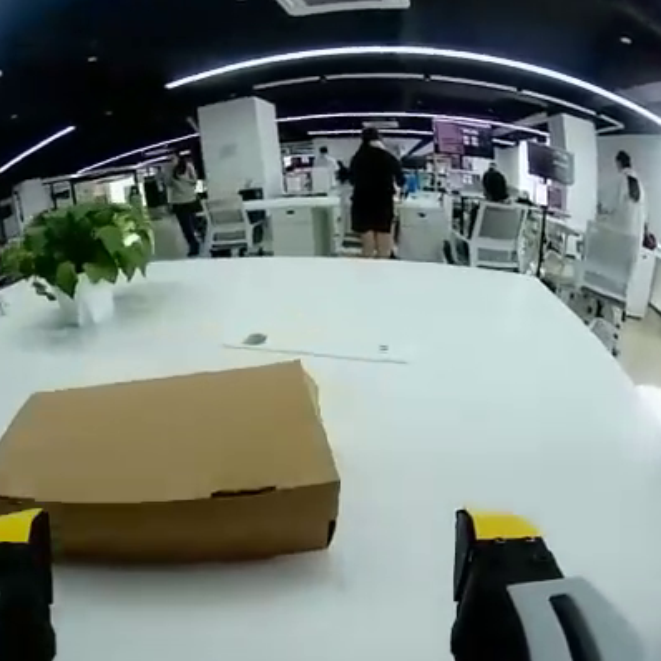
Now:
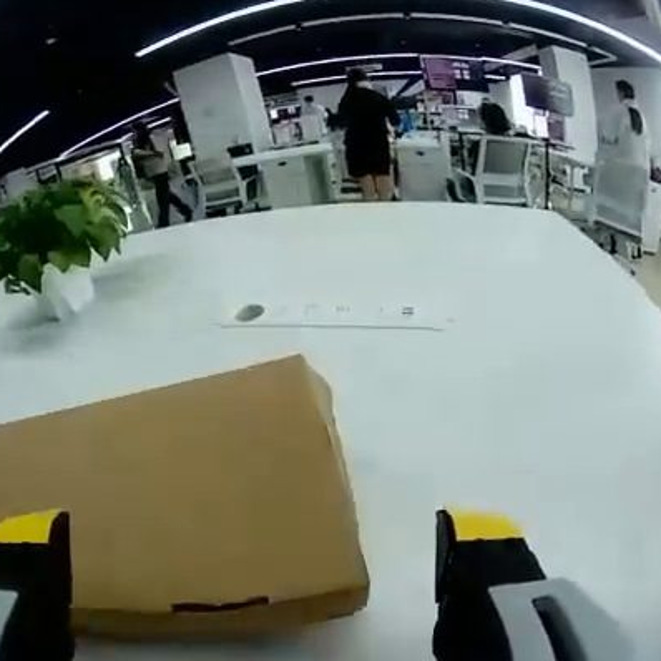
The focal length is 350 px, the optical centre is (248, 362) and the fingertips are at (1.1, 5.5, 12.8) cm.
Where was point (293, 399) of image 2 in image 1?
[289, 390]
